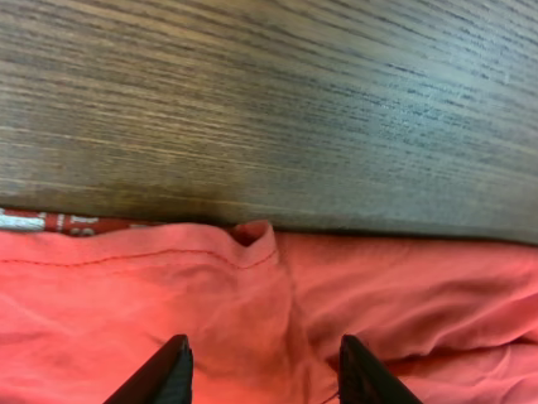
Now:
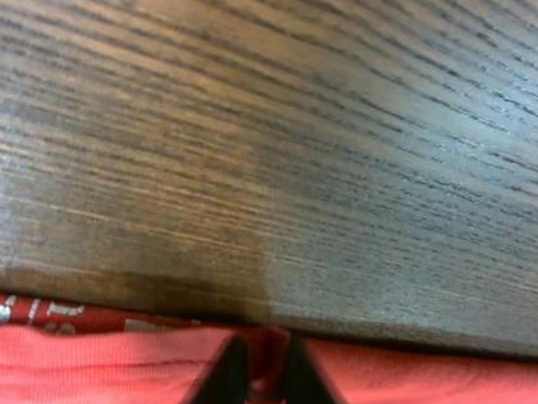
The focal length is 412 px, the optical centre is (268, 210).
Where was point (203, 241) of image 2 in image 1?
[181, 155]
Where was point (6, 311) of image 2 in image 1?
[41, 222]
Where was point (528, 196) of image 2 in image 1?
[422, 97]
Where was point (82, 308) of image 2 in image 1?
[97, 218]
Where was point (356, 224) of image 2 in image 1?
[295, 130]
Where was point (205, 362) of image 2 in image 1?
[190, 251]
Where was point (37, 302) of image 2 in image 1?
[62, 215]
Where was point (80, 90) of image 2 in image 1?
[77, 42]
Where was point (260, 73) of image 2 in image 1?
[205, 18]
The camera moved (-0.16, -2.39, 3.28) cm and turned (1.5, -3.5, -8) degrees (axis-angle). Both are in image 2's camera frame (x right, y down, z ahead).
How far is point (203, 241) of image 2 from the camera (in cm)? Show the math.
In image 1: (181, 155)
Lens distortion: small
Without the rotation = (181, 155) rotated by (-1.5, 3.5, 8) degrees = (215, 157)
Shift in y = 157 - 241 = -84 px
Pixels from centre = 157 - 210 = -53 px
Depth = (focal length * move down - pixels from centre * move ahead) / shift = (412 * (-2.39) - (-53) * 3.28) / (-84) = (-984.68 - (-173.84)) / (-84) = -810.84 / (-84) = 9.7 cm
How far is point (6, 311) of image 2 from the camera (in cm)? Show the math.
In image 1: (41, 222)
Lens distortion: small
Without the rotation = (41, 222) rotated by (-1.5, 3.5, 8) degrees = (72, 203)
Shift in y = 203 - 311 = -108 px
Pixels from centre = 203 - 210 = -7 px
Depth = (focal length * move down - pixels from centre * move ahead) / shift = (412 * (-2.39) - (-7) * 3.28) / (-108) = (-984.68 - (-22.96)) / (-108) = -961.72 / (-108) = 8.9 cm
